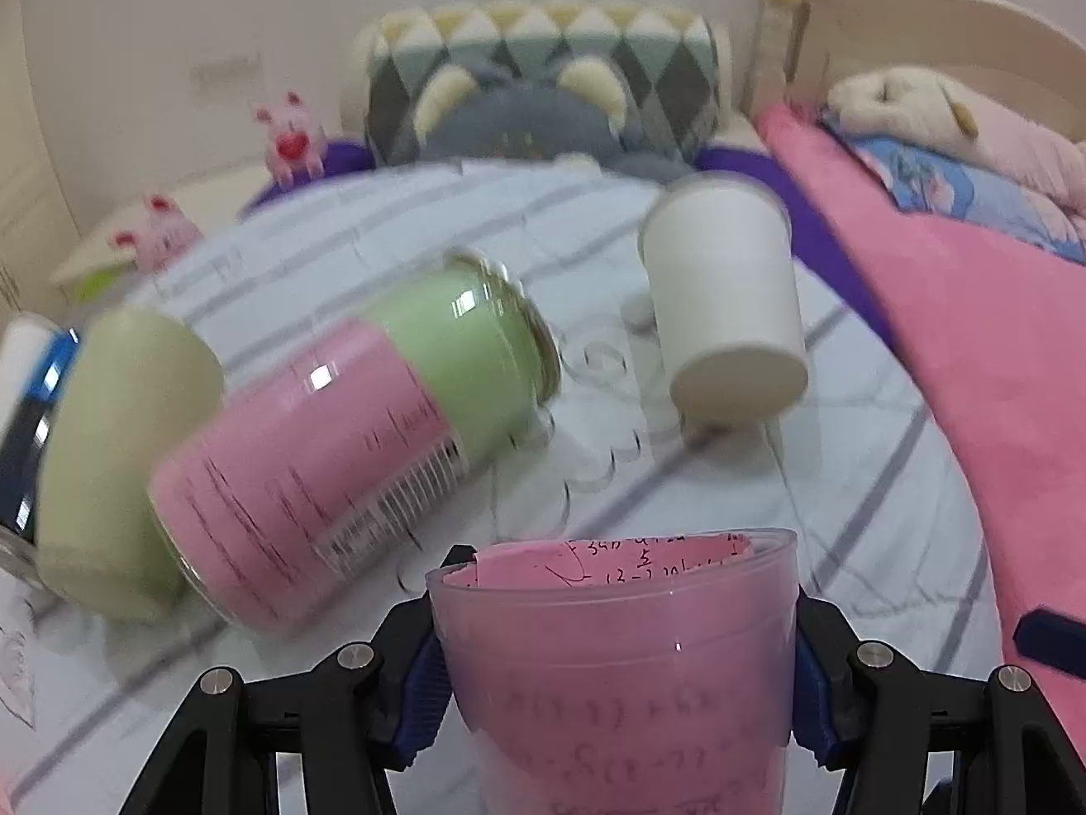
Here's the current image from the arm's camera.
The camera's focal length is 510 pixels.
For my depth test, please say which of the jar and the striped quilt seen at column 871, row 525 is the farther object. -> the striped quilt
Judging by the image, how wide do you think the white paper cup is in centimetres? -> 5.6 cm
How far is the white paper cup from me, looking through this camera in centimetres? -> 16.7 cm
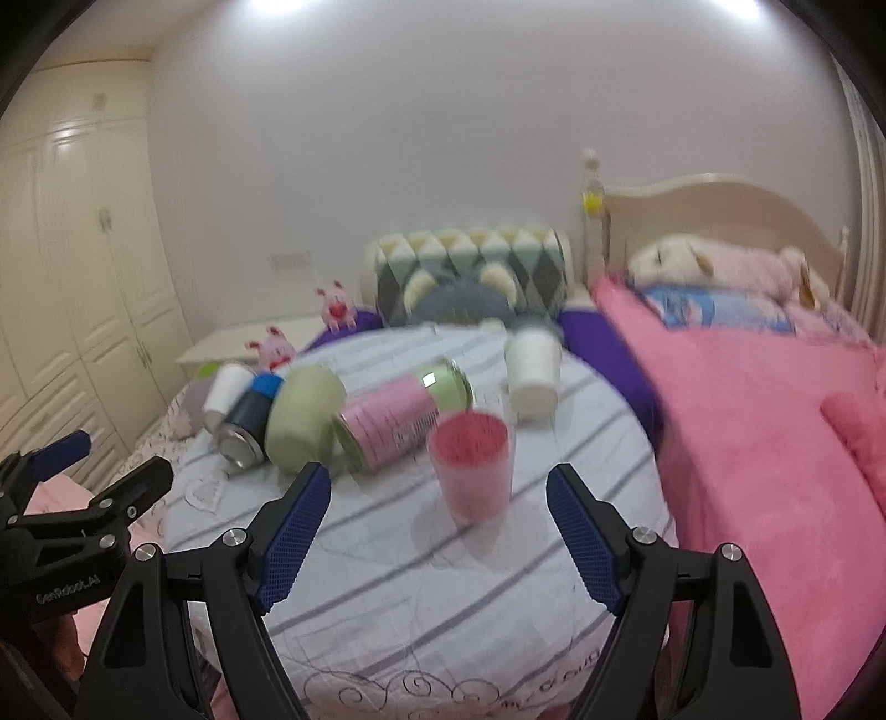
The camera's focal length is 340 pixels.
Judging by the image, how wide do you think the pink cup is in centimetres? -> 5.5 cm
How far is the pink cup from me, looking through this camera in centimetres? -> 21.6 cm
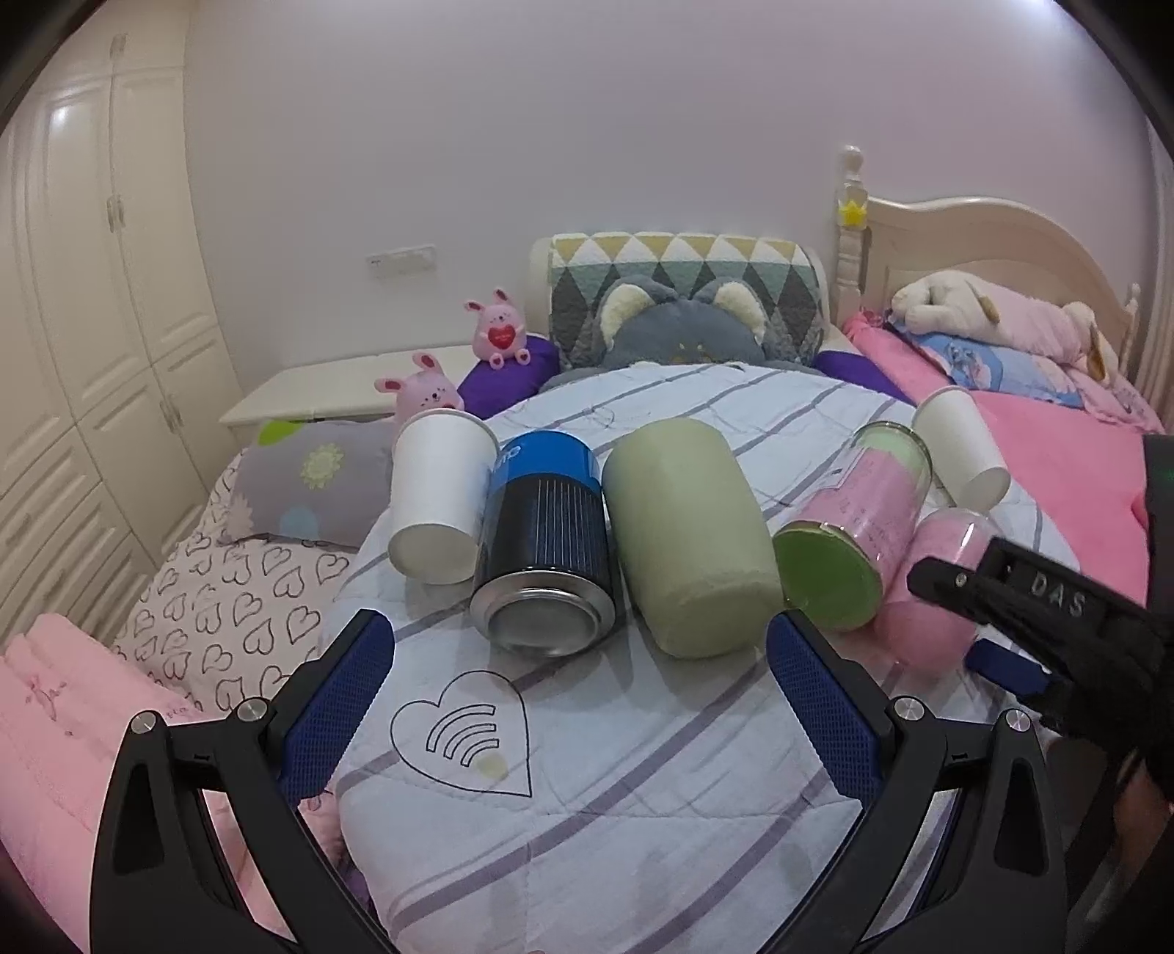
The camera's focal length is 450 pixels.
How far is the pink-green bottle from me, looking through this camera in centimetres? -> 17.2 cm
